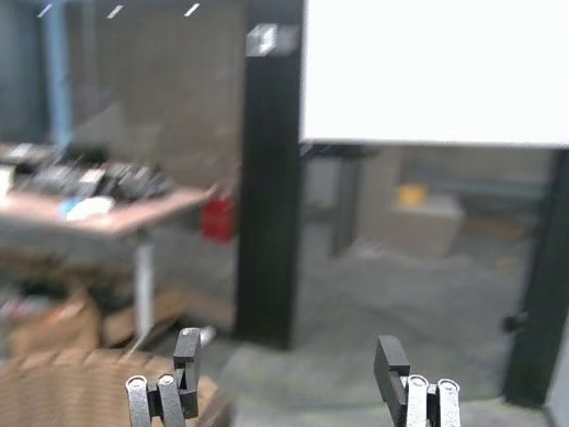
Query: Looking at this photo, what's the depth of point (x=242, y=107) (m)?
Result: ~1.795 m
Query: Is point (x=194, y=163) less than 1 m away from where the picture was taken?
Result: nope
